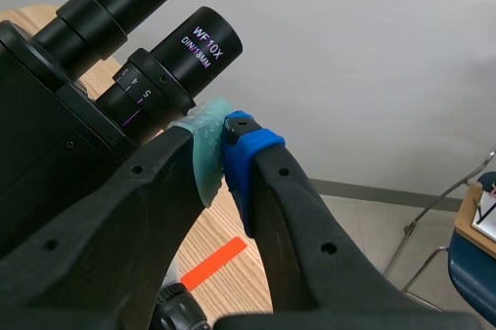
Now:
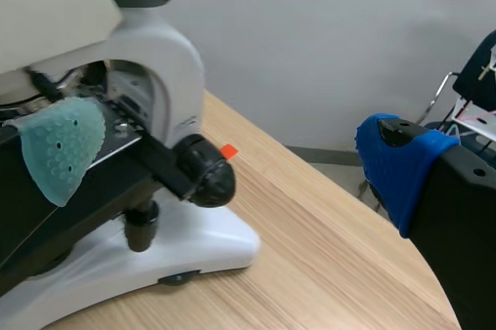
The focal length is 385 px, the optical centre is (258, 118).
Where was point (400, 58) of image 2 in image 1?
[456, 98]
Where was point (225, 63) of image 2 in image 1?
[262, 100]
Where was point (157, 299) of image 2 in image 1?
out of view
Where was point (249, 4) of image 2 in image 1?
[288, 42]
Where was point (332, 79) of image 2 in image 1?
[377, 118]
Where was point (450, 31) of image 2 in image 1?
out of view
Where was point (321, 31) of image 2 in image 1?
[366, 70]
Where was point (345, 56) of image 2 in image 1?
[393, 95]
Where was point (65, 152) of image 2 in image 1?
on the gripper
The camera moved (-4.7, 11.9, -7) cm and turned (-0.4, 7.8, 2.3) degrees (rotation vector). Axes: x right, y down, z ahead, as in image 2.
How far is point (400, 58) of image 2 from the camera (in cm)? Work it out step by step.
Match in image 1: (456, 98)
Lens distortion: small
Corrected for the turn = (456, 98) rotated by (0.4, -7.8, -2.3) degrees = (393, 90)
Parallax in y = 90 - 58 = 32 px
Pixels from centre = 90 - 118 = -28 px
Depth = (focal length * move down - pixels from centre * move ahead) / parallax = (385 * 11.9 - (-28) * (-7)) / 32 = (4581.5 - 196) / 32 = 4385.5 / 32 = 137.0 cm
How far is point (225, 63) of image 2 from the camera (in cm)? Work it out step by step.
Match in image 1: (262, 100)
Lens distortion: small
Corrected for the turn = (262, 100) rotated by (0.4, -7.8, -2.3) degrees = (209, 98)
Parallax in y = 98 - 63 = 35 px
Pixels from centre = 98 - 118 = -20 px
Depth = (focal length * move down - pixels from centre * move ahead) / parallax = (385 * 11.9 - (-20) * (-7)) / 35 = (4581.5 - 140) / 35 = 4441.5 / 35 = 126.9 cm
